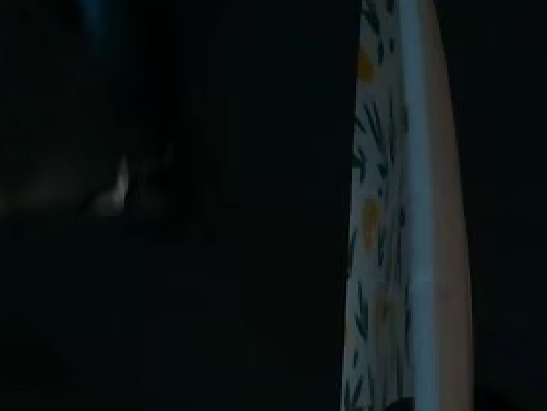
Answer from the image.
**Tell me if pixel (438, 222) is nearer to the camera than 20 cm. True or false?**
true

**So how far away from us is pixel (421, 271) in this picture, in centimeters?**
8.2 cm

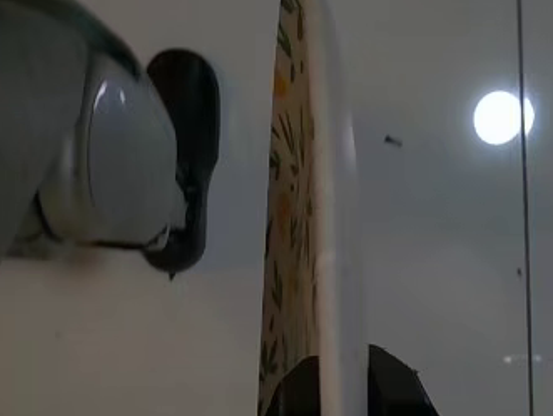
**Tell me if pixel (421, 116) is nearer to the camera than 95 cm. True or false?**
true

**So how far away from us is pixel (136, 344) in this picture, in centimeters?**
65.3 cm

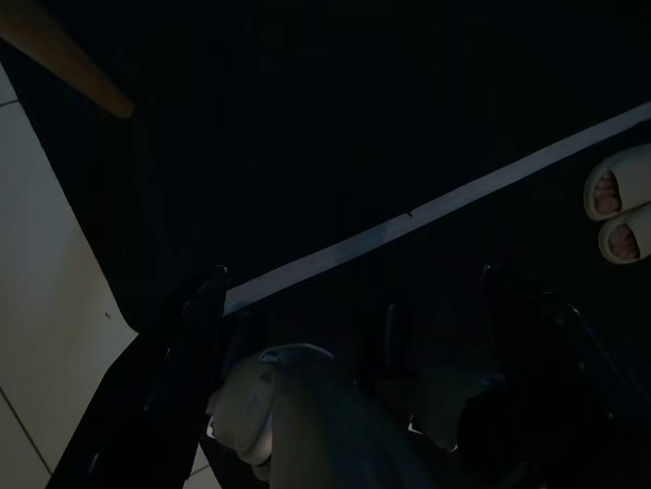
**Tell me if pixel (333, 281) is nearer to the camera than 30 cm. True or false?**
false

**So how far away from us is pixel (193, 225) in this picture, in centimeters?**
66.1 cm

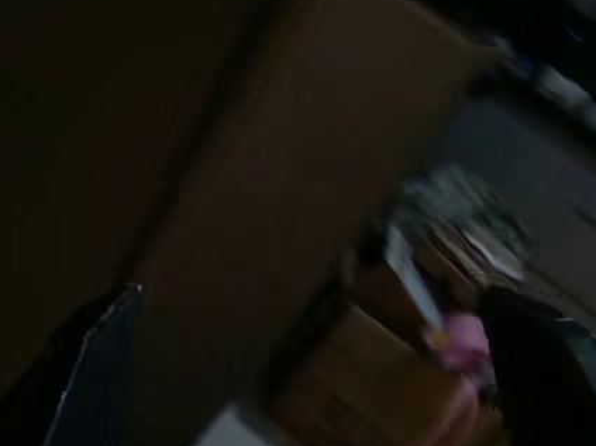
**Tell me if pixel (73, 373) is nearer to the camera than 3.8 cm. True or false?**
false

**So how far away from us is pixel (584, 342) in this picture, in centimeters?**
8.4 cm

